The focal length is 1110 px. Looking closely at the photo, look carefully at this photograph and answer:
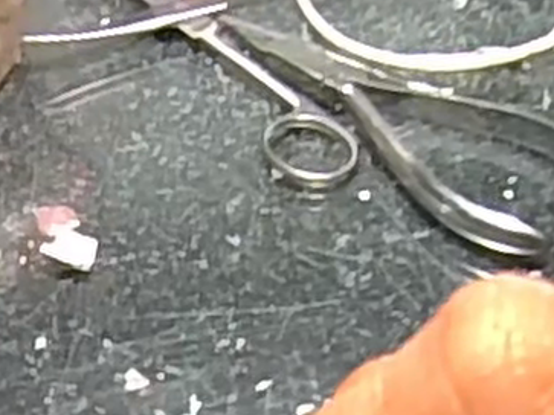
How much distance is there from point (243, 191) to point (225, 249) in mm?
23

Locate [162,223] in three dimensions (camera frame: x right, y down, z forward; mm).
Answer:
(-32, 5, 312)

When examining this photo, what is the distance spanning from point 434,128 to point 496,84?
2.8cm

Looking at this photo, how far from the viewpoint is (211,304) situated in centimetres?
29.1

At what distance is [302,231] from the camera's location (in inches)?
12.16

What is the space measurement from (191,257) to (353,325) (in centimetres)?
5.0

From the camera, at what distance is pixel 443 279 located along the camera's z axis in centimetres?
29.7

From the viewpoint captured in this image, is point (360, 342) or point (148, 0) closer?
point (360, 342)

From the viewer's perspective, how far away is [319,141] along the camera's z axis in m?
0.334

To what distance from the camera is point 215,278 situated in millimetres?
297

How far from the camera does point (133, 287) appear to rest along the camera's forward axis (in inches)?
11.63

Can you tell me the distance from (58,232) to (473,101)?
133 mm

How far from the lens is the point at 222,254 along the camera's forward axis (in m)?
0.303

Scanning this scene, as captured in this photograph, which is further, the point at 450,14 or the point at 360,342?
the point at 450,14

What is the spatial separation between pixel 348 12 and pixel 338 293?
0.404 ft

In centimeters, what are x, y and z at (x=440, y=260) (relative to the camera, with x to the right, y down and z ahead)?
(4.4, 1.4, 30.2)

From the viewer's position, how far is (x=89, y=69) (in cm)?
36.2

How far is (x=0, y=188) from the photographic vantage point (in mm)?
322

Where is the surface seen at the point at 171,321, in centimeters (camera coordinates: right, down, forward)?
(-2.7, 3.0, 28.7)

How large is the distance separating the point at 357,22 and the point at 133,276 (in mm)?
130
